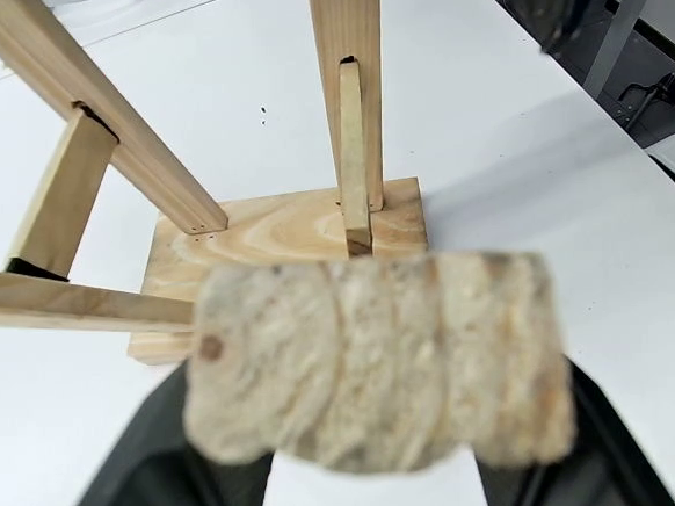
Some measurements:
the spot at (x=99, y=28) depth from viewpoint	49 cm.
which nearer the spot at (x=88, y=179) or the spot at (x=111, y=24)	The spot at (x=88, y=179).
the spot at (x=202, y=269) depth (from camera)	26 cm.
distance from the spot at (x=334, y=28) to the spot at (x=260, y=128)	21 cm.
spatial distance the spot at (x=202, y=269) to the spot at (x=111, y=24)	43 cm.
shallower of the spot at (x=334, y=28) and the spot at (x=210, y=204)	The spot at (x=334, y=28).
